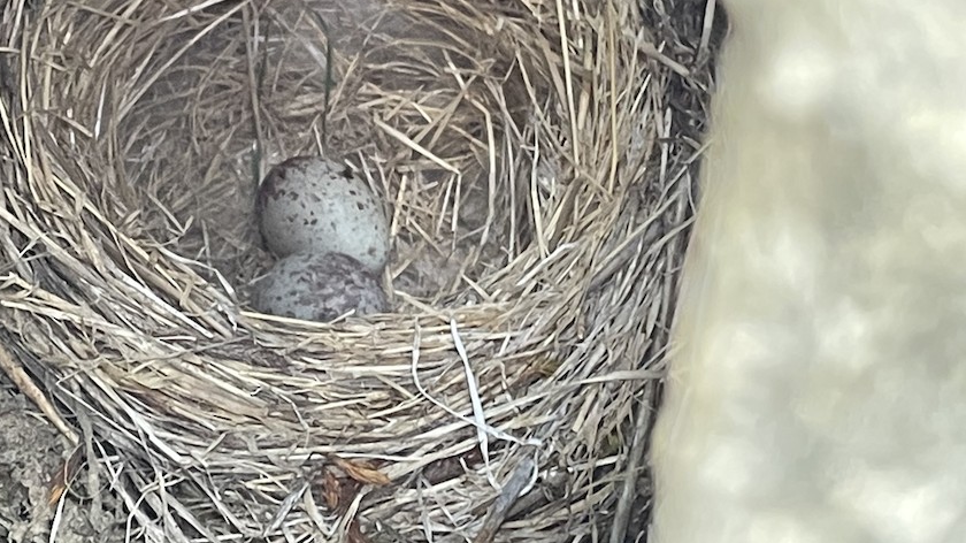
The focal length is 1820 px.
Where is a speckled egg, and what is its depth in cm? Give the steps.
Location: (317, 288)
Edges: (251, 288), (382, 288)
Size in the image = 382 - 251 = 131 px
Actual size: about 2.0 cm
Distance from the camera = focal length * actual size / size in the image = 1820 * 2.0 / 131 = 27.8 cm
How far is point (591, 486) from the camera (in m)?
0.237
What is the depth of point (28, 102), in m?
0.267
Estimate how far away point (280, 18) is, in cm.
30.1
